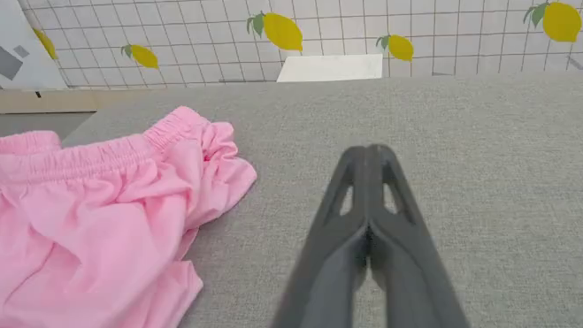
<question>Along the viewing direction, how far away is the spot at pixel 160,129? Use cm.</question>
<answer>approx. 34.0 cm</answer>
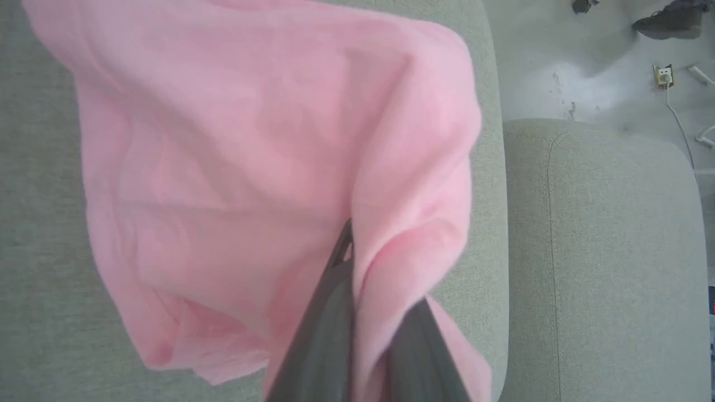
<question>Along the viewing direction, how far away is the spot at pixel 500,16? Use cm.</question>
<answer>approx. 71.2 cm</answer>
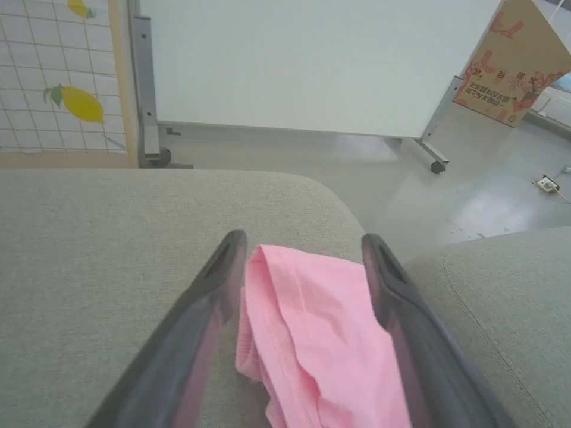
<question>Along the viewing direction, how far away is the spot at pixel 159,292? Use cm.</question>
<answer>approx. 22.8 cm</answer>
